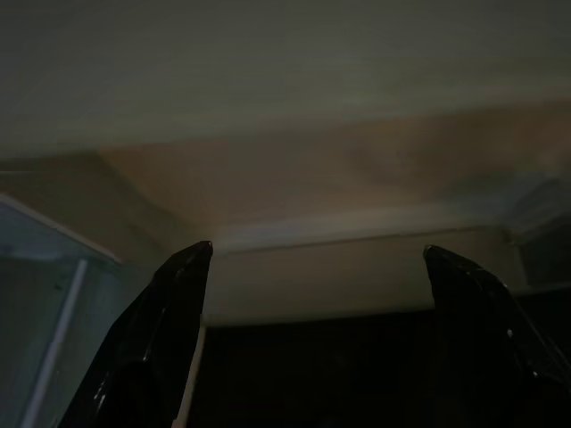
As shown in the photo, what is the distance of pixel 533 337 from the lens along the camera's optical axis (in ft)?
0.22

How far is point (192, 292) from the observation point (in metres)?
0.09

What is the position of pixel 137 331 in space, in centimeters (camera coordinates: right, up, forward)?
(-3.0, -2.3, 7.0)

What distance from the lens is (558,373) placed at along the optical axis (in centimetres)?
6.2

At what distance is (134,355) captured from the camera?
2.61 inches

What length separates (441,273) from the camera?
0.326ft

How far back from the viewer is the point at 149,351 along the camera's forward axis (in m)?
0.07

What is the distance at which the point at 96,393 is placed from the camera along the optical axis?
60 millimetres

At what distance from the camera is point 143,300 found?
77 mm

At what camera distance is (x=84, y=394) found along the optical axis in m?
0.06
